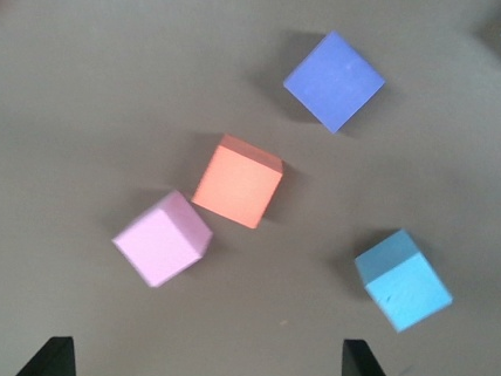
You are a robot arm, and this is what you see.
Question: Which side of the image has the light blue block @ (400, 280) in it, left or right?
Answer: Right

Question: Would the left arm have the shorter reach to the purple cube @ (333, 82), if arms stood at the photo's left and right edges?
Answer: No

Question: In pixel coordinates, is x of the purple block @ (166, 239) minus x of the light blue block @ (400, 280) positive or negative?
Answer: Negative

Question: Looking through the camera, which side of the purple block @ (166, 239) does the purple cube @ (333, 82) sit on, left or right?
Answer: Right

